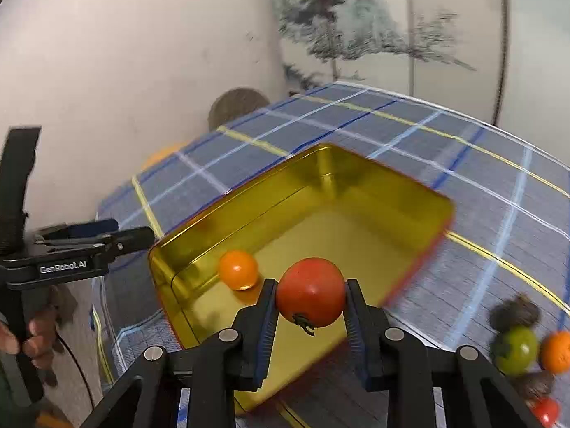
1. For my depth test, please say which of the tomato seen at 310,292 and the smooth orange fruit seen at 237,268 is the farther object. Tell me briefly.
That would be the smooth orange fruit.
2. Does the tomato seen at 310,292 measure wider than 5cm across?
No
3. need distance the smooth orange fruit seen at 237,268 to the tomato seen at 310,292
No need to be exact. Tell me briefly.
Somewhere around 12cm.
